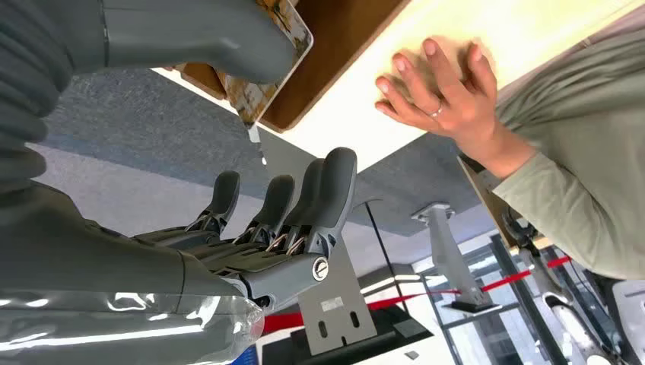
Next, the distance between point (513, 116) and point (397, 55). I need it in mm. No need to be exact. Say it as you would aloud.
six hundred three millimetres
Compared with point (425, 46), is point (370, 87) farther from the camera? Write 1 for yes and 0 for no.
1
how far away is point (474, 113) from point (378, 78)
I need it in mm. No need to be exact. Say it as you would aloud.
one hundred twenty-six millimetres
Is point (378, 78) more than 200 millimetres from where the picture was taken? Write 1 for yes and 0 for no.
1
